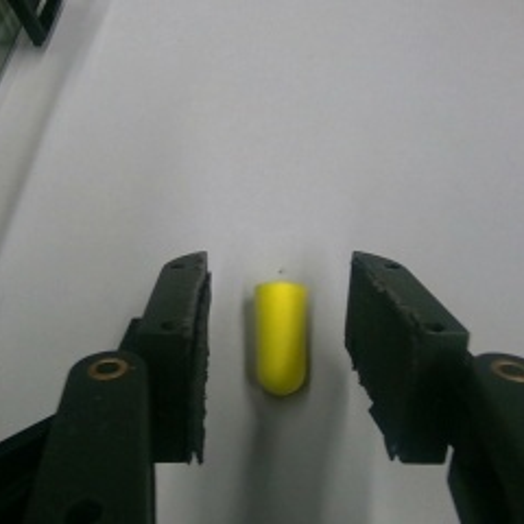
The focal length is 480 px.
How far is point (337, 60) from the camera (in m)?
0.155
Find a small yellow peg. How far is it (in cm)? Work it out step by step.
Position in the image: (278, 332)
Endpoints: (279, 280), (283, 396)
Apparent span = √((283 − 279)² + (396 − 280)²) = 116 px
Actual span ≈ 2.6 cm
Distance from the camera = focal length × actual span / apparent span = 480 × 2.6 / 116 = 10.8 cm
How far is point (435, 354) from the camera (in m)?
0.069
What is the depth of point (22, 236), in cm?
12.6
